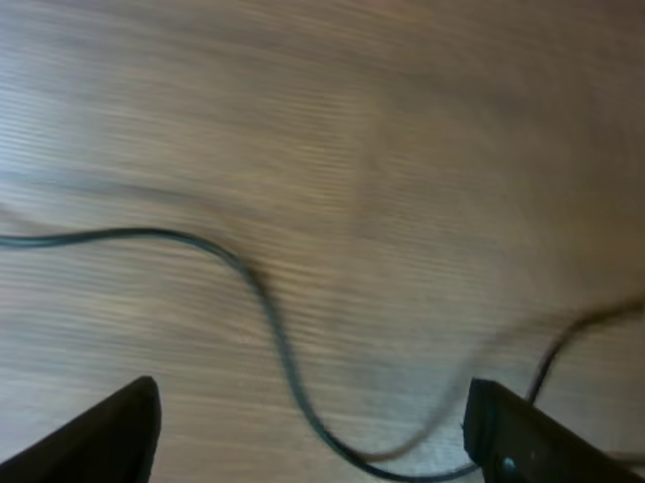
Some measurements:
Which of these two is further from the camera: the surface at (434, 417), the surface at (202, 157)? Reply in plain English.
Of the pair the surface at (434, 417) and the surface at (202, 157), the one farther out is the surface at (434, 417).
Between the surface at (108, 69) and the surface at (526, 313), which is further from where the shot was taken? Reply in plain English.
Between the surface at (526, 313) and the surface at (108, 69), the object deeper in the scene is the surface at (526, 313).
Report the depth value at the surface at (540, 173). A rough figure will do. Reply in plain English.
The estimated depth of the surface at (540, 173) from the camera is 171 mm.
